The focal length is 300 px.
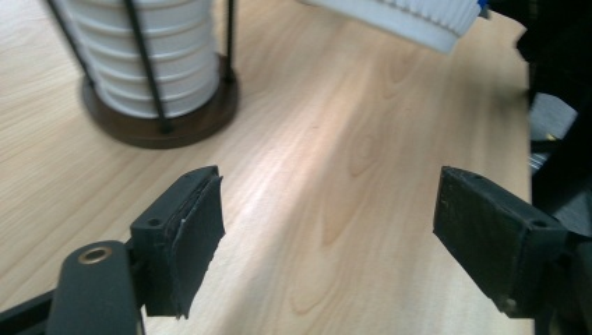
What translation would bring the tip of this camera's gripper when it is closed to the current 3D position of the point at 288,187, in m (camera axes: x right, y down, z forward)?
(-0.015, 0.006, 0.087)

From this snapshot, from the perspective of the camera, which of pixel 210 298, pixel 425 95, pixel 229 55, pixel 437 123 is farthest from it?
pixel 425 95

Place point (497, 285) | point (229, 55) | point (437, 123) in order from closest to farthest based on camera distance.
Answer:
point (497, 285) → point (229, 55) → point (437, 123)

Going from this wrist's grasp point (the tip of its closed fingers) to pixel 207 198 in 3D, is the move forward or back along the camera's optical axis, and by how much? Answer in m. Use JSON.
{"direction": "back", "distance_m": 0.026}

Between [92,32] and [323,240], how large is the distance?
167 mm

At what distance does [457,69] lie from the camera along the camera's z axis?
1.062ft

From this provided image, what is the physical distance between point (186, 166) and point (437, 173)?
0.18 m

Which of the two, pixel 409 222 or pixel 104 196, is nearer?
pixel 104 196

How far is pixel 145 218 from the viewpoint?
6.7 cm

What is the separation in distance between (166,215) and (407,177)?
0.19 meters

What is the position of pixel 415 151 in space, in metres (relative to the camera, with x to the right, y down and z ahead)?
(0.095, -0.013, 0.241)

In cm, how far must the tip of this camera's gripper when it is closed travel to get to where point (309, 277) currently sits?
7.7

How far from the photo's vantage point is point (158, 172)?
189 mm

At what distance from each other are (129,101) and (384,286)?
190mm

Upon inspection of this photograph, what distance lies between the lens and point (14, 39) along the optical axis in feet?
0.75

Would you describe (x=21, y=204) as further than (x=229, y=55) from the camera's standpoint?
No

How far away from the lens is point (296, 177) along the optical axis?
0.21 m

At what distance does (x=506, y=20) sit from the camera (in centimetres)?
41.8

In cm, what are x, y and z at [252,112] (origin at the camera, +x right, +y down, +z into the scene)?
(-3.4, -4.3, 23.3)

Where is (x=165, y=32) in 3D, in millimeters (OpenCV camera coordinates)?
(-67, -69, 154)

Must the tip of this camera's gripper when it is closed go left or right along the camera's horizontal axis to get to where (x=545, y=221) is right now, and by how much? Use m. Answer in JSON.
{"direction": "right", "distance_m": 0.045}

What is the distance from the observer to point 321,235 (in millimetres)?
185

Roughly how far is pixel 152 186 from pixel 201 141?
4.4 centimetres

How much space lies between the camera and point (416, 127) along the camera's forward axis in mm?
257

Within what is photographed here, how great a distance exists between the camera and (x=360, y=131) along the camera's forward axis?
0.24m

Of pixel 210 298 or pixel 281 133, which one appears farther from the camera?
pixel 281 133

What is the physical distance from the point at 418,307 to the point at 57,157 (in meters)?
0.23
